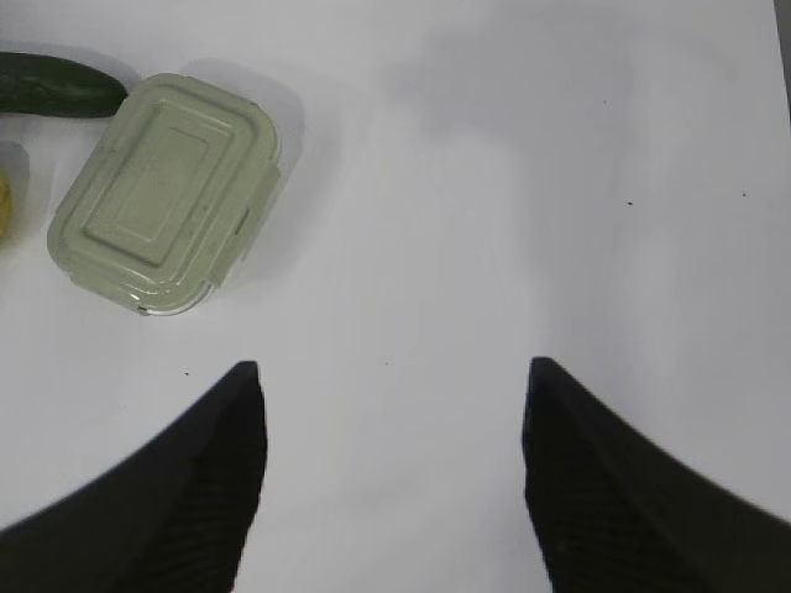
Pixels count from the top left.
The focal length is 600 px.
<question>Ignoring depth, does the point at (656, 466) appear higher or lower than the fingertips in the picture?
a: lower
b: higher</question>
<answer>a</answer>
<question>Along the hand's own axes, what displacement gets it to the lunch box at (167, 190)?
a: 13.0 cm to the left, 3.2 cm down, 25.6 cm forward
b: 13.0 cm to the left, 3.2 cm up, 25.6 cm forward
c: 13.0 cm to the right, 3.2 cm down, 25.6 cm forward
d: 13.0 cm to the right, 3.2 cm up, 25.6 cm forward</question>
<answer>a</answer>
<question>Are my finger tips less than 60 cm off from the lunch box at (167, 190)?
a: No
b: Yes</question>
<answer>b</answer>
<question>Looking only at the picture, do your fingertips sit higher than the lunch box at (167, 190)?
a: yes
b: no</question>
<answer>b</answer>
